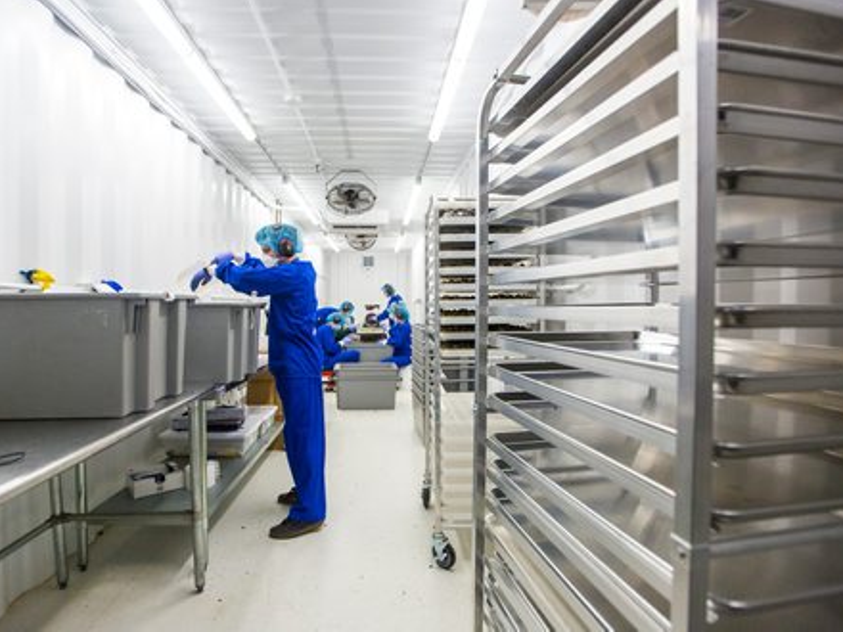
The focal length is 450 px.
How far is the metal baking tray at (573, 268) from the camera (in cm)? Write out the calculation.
Opposite edges: (490, 280), (678, 256)
Physical size ≈ 28.6 cm
Size in pixels = √((678 - 490)² + (280 - 256)²) = 190 px
Distance = focal length × physical size / size in pixels = 450 × 28.6 / 190 = 67.7 cm
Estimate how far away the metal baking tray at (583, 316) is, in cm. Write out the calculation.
Opposite edges: (489, 316), (679, 318)
Physical size ≈ 28.2 cm
Size in pixels = √((679 - 489)² + (318 - 316)²) = 190 px
Distance = focal length × physical size / size in pixels = 450 × 28.2 / 190 = 66.8 cm
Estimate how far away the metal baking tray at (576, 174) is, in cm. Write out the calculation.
Opposite edges: (497, 219), (678, 125)
Physical size ≈ 30.6 cm
Size in pixels = √((678 - 497)² + (219 - 125)²) = 204 px
Distance = focal length × physical size / size in pixels = 450 × 30.6 / 204 = 67.5 cm
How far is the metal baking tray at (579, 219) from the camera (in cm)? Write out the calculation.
Opposite edges: (497, 250), (679, 190)
Physical size ≈ 29.7 cm
Size in pixels = √((679 - 497)² + (250 - 190)²) = 192 px
Distance = focal length × physical size / size in pixels = 450 × 29.7 / 192 = 69.6 cm
